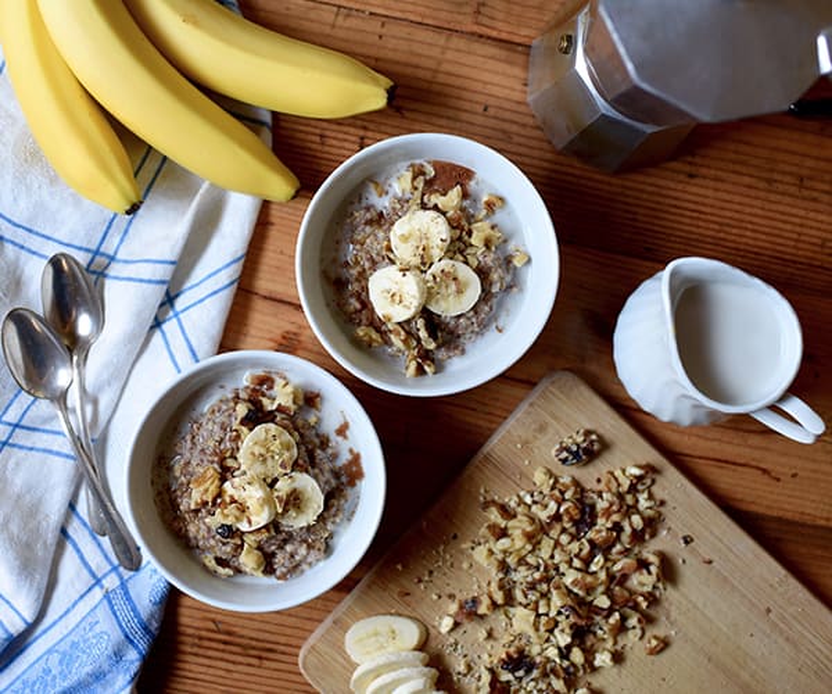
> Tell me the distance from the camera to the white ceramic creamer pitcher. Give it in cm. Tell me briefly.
About 78.0 centimeters from the camera.
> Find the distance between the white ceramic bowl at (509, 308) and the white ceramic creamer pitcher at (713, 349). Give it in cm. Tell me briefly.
About 10.9 centimeters.
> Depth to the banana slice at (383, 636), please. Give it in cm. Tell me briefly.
The banana slice at (383, 636) sits about 81.1 centimeters away.
